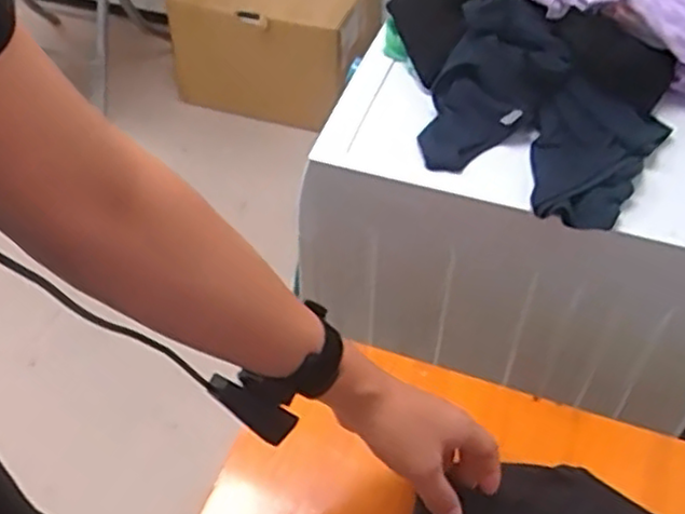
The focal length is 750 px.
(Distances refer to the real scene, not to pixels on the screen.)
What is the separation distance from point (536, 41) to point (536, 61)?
0.099 feet

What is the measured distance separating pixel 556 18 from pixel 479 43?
9.4 centimetres

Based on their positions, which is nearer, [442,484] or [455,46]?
[442,484]

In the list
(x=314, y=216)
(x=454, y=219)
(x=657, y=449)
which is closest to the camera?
(x=657, y=449)

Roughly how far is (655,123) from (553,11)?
0.17 meters

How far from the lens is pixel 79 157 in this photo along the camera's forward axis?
15.06 inches

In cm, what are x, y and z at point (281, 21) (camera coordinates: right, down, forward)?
(-15.7, -59.4, 188.7)

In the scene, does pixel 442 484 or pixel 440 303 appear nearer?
pixel 442 484

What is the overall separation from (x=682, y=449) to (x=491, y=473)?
21.6 centimetres

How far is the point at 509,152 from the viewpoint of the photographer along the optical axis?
0.89m

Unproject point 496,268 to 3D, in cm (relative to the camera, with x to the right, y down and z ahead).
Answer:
(17.2, 1.3, 84.5)

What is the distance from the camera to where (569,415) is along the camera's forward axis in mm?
757

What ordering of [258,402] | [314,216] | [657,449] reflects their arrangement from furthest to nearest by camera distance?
[314,216] → [657,449] → [258,402]

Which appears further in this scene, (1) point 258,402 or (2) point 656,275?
(2) point 656,275

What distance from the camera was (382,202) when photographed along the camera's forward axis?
0.87m

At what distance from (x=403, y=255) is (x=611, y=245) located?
231mm

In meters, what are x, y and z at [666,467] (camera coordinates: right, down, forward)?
(0.313, 0.204, 0.740)

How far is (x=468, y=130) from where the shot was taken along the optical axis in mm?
901

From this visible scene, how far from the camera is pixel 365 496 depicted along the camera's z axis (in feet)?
2.26

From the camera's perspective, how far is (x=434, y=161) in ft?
2.93

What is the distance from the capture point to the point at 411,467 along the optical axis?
58.0 cm

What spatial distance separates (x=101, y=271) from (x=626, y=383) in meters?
0.60

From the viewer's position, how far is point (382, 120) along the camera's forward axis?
3.488ft
